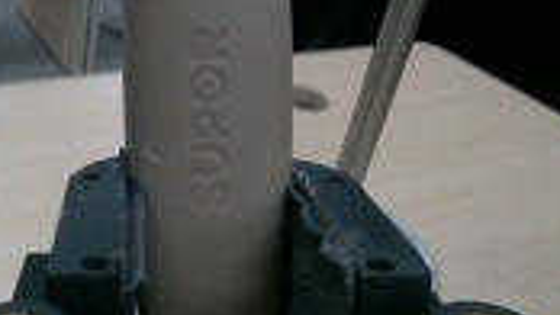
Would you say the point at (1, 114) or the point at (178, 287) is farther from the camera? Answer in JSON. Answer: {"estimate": "point at (1, 114)"}
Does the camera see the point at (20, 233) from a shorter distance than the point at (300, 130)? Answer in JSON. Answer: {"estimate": true}
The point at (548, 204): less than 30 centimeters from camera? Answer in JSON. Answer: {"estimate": false}
